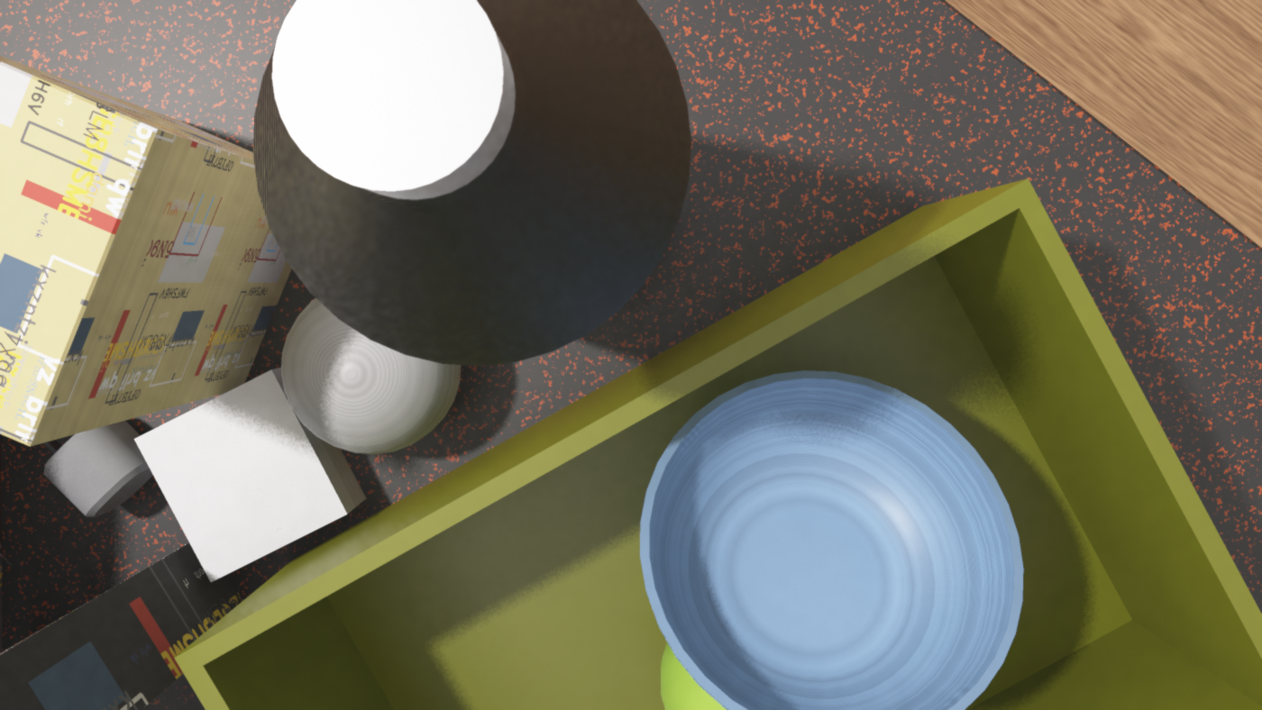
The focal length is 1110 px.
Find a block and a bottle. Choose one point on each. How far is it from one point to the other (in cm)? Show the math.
Block: at (247, 475), depth ≈ 43.0 cm
Bottle: at (471, 167), depth ≈ 15.2 cm
Difference in the image plane ≈ 14.6 cm
Depth difference = 43.0 - 15.2 = 27.8 cm
Distance = √(difference in the image plane² + depth difference²) = √(14.6² + 27.8²) = 31.4 cm
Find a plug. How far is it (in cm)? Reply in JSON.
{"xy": [98, 468], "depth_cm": 42.7}
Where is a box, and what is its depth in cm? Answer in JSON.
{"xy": [122, 259], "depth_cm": 30.2}
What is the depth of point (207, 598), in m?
0.435
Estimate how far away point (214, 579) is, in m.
0.433
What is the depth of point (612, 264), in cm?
21.2
